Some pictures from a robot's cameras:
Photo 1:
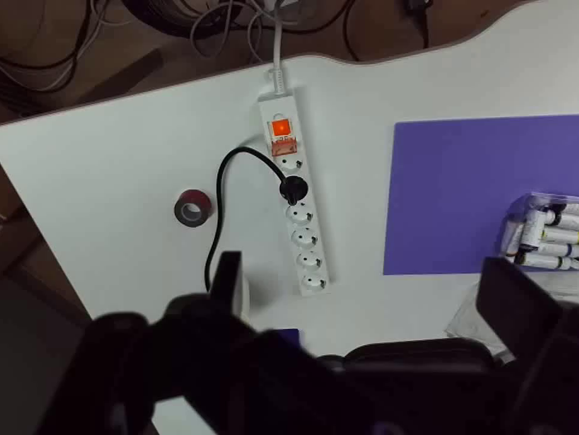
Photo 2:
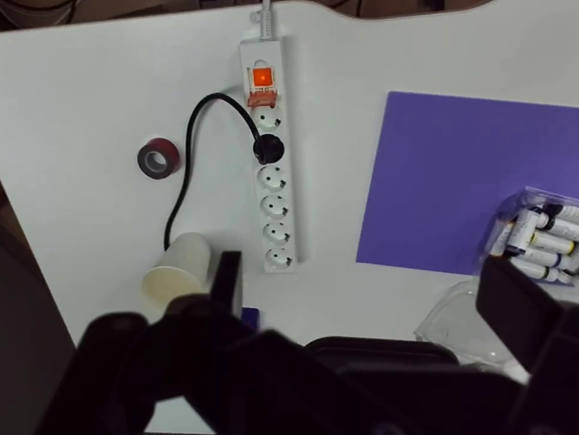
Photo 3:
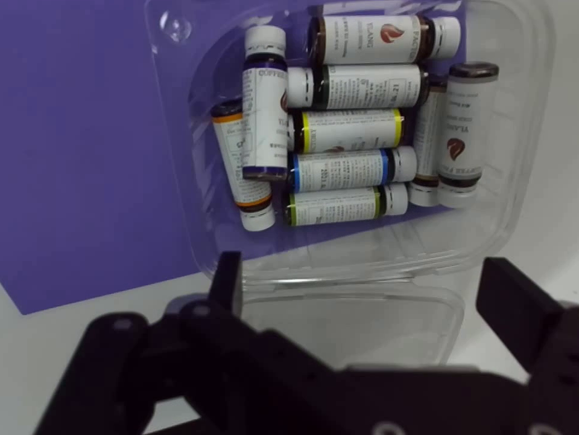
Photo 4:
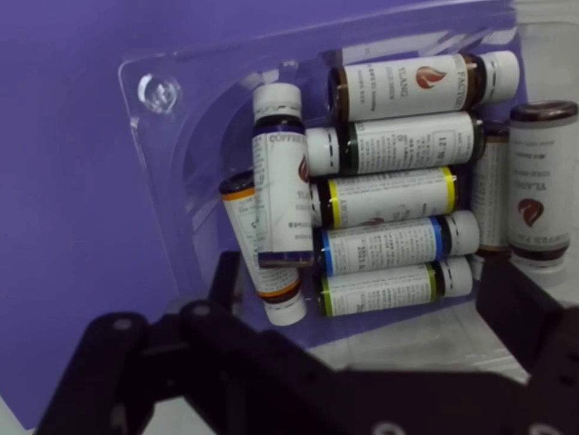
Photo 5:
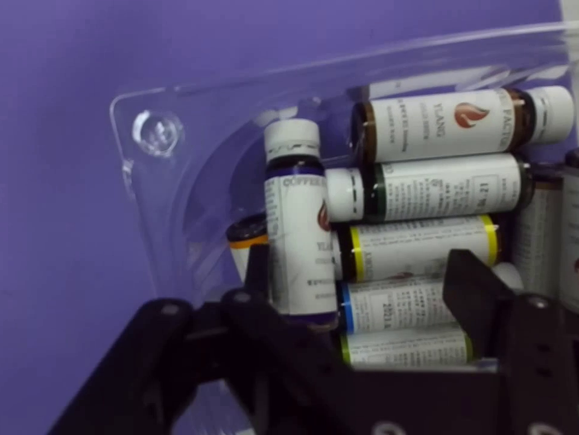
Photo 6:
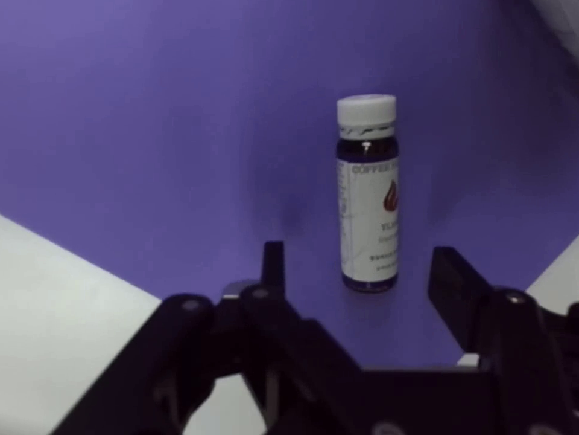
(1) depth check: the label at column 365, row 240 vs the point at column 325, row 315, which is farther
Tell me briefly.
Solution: Looks like the point at column 325, row 315.
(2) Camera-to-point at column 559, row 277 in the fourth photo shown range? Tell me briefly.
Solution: Maybe 20.1 cm.
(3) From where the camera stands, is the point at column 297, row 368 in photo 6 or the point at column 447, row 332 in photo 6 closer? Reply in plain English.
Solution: The point at column 297, row 368 in photo 6, by the look of it.
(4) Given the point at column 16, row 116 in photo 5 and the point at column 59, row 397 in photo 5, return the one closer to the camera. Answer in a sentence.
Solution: The nearer one is the point at column 16, row 116 in photo 5.
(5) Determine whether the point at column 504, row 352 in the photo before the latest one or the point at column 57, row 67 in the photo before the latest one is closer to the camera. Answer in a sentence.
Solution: The point at column 504, row 352 in the photo before the latest one is nearer the lens.
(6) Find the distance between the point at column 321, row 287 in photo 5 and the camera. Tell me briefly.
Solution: Somewhere near 15.9 cm.
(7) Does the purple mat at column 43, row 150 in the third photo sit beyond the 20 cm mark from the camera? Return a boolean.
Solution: True
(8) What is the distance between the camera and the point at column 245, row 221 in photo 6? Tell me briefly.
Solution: Maybe 19.0 cm.
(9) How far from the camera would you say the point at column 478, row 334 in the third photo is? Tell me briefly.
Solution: Somewhere near 38.5 cm.
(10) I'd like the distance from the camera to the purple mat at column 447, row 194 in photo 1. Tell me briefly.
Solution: Depth: 65.8 cm.
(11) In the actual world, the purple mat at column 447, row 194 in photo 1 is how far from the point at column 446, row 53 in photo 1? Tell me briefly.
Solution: roughly 20.1 cm
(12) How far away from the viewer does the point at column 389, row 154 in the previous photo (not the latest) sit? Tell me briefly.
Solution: Roughly 16.5 cm.
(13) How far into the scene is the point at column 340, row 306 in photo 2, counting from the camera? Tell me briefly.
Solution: It's about 73.0 cm away.
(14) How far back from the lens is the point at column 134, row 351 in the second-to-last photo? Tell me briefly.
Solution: 9.6 cm from the camera.
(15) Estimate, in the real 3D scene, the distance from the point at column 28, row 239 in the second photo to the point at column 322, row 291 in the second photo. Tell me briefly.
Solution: Approximately 48.2 cm.
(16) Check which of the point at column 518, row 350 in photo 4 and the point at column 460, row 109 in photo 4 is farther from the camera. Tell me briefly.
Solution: Looks like the point at column 460, row 109 in photo 4.
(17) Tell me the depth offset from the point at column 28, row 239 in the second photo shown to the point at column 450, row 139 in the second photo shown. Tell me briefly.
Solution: Something like -13.1 cm.
